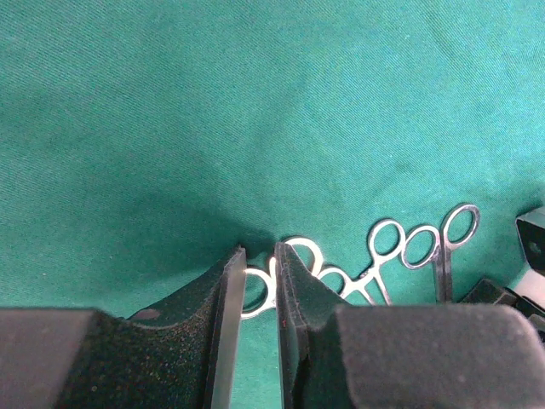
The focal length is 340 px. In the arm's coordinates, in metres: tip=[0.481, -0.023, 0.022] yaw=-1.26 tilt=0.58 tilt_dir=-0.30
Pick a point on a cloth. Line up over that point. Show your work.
Cloth: at (174, 131)
Going straight down, the gripper lands at: (259, 250)
Gap right in the picture ~ -0.029 m
Gap up in the picture ~ 0.056 m
Picture right, in the arm's axes = (cos(yaw), sin(yaw)) = (cos(-1.26), sin(-1.26)) = (0.306, -0.952)
Picture up, in the arm's axes = (-sin(yaw), cos(yaw)) = (0.952, 0.306)
Move = gap right * picture right + gap up * picture up = -0.029 * (0.306, -0.952) + 0.056 * (0.952, 0.306) = (0.044, 0.045) m
Target = tip + move = (0.481, -0.023) + (0.044, 0.045) = (0.525, 0.022) m
Length of the move = sqrt(0.044**2 + 0.045**2) = 0.063 m
Lined up to begin with (within 0.02 m)? 0.063 >= 0.02, so no
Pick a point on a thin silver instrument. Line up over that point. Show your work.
Thin silver instrument: at (439, 256)
Going straight down, the gripper lands at: (259, 250)
Gap right in the picture ~ 0.108 m
Gap up in the picture ~ -0.025 m
Picture right, in the arm's axes = (cos(yaw), sin(yaw)) = (cos(-1.26), sin(-1.26)) = (0.306, -0.952)
Picture up, in the arm's axes = (-sin(yaw), cos(yaw)) = (0.952, 0.306)
Move = gap right * picture right + gap up * picture up = 0.108 * (0.306, -0.952) + (-0.025) * (0.952, 0.306) = (0.009, -0.110) m
Target = tip + move = (0.481, -0.023) + (0.009, -0.110) = (0.490, -0.133) m
Length of the move = sqrt(0.009**2 + (-0.110)**2) = 0.110 m
Lined up to begin with (within 0.02 m)? 0.110 >= 0.02, so no
